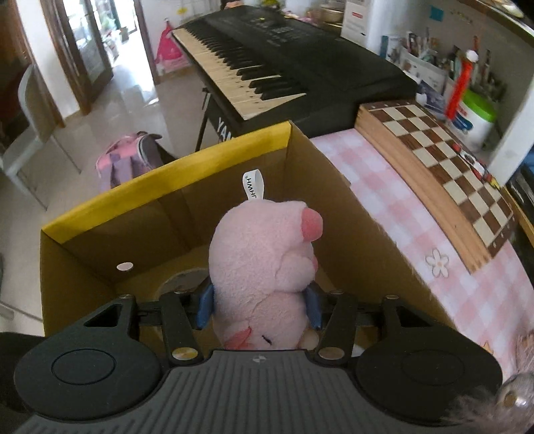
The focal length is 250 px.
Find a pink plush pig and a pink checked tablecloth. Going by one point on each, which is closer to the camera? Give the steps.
Pink plush pig: at (263, 263), depth ~ 11.7 cm
Pink checked tablecloth: at (394, 207), depth ~ 28.1 cm
Compare the depths: 11.7 < 28.1
Answer: pink plush pig
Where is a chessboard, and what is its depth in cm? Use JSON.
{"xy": [444, 156], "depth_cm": 27.0}
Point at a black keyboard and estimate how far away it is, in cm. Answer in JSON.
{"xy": [284, 63], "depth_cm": 43.8}
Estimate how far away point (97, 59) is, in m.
1.94
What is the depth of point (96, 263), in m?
0.19
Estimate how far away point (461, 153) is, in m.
0.28
